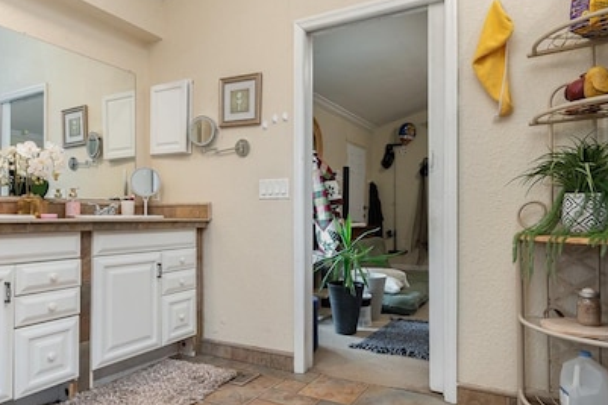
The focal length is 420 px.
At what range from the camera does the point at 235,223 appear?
8.75ft

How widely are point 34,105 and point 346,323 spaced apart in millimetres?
2476

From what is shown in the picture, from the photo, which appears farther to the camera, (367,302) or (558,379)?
(367,302)

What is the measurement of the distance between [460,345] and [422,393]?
34 cm

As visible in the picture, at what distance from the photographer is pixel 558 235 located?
1579mm

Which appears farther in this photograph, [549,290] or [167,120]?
[167,120]

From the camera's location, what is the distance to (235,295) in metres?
2.65

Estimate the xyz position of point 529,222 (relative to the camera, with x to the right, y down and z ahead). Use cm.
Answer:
(101, 9, 188)

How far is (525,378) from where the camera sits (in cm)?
189

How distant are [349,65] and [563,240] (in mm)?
3101

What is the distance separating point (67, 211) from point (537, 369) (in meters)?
2.53

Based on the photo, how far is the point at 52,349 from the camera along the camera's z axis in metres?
1.89

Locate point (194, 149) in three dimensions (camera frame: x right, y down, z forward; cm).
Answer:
(-73, -36, 284)

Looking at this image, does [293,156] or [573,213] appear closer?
[573,213]

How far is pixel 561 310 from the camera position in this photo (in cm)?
183

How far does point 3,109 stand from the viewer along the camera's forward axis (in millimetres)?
2228

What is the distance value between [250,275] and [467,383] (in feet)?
4.32

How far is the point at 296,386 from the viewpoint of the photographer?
224 centimetres

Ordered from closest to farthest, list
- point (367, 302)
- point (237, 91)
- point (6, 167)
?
1. point (6, 167)
2. point (237, 91)
3. point (367, 302)

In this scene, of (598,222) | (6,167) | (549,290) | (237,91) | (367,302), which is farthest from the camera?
(367,302)

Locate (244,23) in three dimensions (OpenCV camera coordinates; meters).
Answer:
(-0.37, -1.12, 2.64)

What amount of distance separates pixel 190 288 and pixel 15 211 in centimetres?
103

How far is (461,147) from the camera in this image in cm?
201
